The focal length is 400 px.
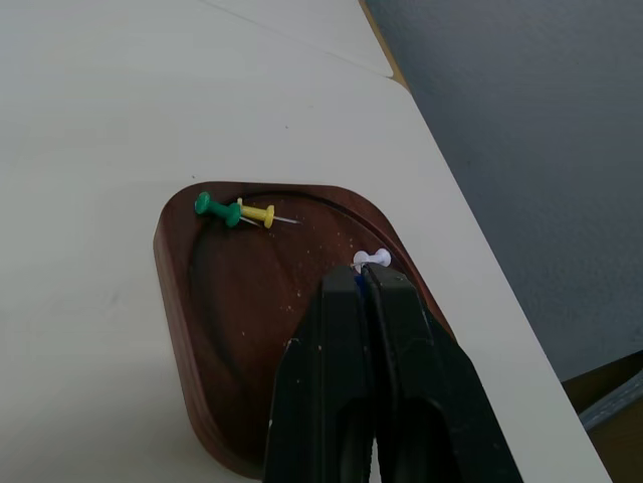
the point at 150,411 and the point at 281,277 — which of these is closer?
the point at 150,411

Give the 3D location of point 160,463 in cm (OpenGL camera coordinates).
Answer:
(-3.8, -5.4, -9.5)

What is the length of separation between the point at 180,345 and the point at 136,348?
14mm

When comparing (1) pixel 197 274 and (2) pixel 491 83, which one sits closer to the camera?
(1) pixel 197 274

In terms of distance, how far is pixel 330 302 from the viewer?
74mm

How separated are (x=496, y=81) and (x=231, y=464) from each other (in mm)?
452

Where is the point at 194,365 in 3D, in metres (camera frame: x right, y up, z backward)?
(-0.031, -0.031, -0.100)

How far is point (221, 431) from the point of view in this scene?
9.2 cm

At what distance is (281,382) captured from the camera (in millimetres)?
62

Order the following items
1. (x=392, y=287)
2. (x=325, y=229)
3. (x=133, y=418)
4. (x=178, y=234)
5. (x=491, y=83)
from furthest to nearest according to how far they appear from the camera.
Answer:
1. (x=491, y=83)
2. (x=325, y=229)
3. (x=178, y=234)
4. (x=133, y=418)
5. (x=392, y=287)

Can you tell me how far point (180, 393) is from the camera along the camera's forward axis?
0.109 m

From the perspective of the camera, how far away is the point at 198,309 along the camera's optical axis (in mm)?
109

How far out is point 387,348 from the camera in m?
0.064

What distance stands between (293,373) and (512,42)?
0.449 m

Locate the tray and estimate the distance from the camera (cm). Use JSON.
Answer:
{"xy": [241, 312], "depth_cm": 11.6}

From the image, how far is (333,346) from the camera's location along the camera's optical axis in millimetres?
64

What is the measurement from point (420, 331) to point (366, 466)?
2.3 cm

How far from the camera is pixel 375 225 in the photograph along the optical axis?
0.561ft
